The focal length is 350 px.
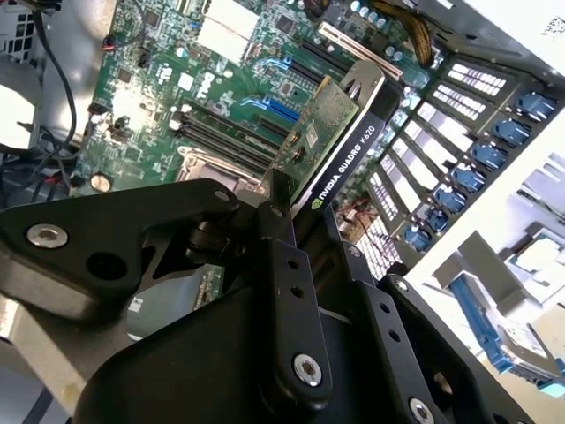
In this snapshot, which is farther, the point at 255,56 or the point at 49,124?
the point at 49,124

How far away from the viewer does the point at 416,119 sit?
0.339 meters

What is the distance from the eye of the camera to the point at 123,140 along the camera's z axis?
0.361 metres

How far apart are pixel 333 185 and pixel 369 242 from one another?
24.8 cm

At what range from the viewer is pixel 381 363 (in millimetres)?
72

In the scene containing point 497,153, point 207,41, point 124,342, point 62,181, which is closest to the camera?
point 124,342

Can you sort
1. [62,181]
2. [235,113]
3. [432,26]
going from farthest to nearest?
[62,181] → [235,113] → [432,26]

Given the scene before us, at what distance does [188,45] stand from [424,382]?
12.93 inches

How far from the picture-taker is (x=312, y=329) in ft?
0.241

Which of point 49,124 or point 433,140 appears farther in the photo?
point 49,124

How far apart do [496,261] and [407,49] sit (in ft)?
0.786

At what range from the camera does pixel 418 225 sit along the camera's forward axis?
0.937 ft

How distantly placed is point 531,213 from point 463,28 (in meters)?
0.303

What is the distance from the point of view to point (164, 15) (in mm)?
304

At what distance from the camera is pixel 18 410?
409mm

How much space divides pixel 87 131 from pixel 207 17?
16.6cm

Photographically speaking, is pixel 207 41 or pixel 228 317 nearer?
pixel 228 317

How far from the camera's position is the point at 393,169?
34.2 centimetres

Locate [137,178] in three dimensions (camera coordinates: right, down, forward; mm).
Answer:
(-159, -36, 385)

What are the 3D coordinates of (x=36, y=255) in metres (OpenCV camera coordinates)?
(-0.043, 0.008, 0.061)

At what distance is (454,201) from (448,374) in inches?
7.73

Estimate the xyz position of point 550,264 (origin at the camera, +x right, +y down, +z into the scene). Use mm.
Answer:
(374, 74, 480)

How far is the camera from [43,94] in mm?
351
